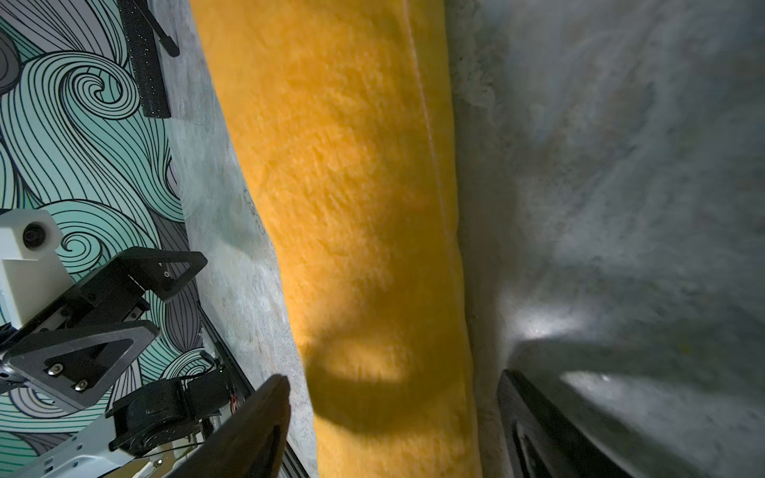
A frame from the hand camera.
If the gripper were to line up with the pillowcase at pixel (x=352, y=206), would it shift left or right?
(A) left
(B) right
A
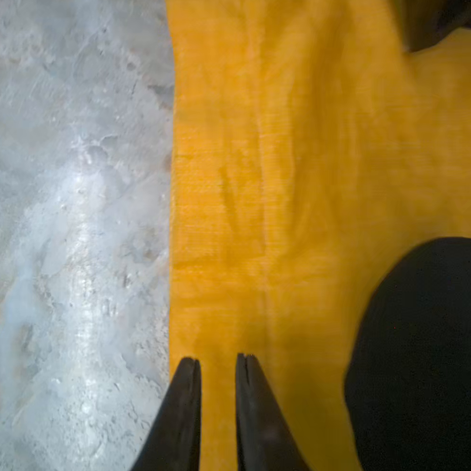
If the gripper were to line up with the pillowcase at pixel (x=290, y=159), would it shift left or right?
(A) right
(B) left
A
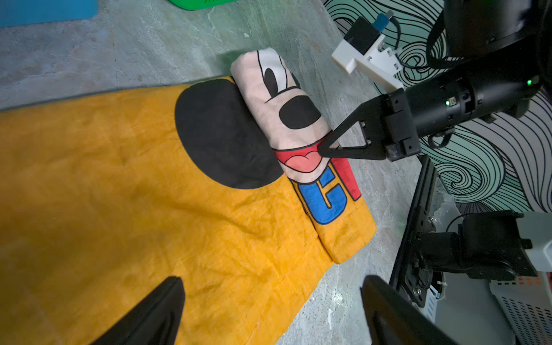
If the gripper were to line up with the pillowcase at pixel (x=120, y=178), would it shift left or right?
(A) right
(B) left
B
